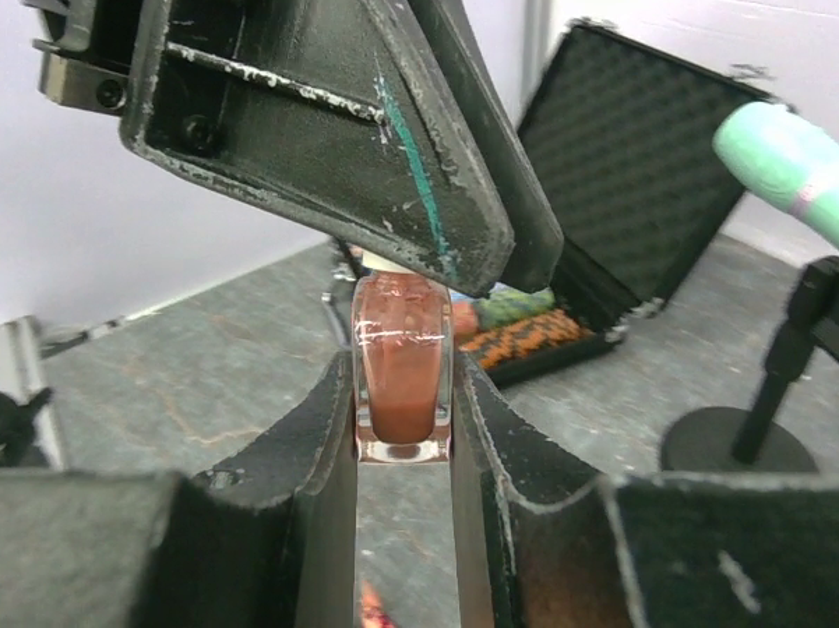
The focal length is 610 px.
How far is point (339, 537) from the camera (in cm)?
9.3
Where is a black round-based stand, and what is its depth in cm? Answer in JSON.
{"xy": [698, 438], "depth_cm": 45.8}
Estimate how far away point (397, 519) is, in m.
0.437
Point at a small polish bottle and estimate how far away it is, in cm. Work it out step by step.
Location: (402, 324)
Opposite edges: (353, 357), (451, 357)
Apparent span = 451 - 353 = 98 px
True span ≈ 2.0 cm
Depth = focal length * true span / apparent span = 610 * 2.0 / 98 = 12.4 cm
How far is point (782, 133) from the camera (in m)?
0.321
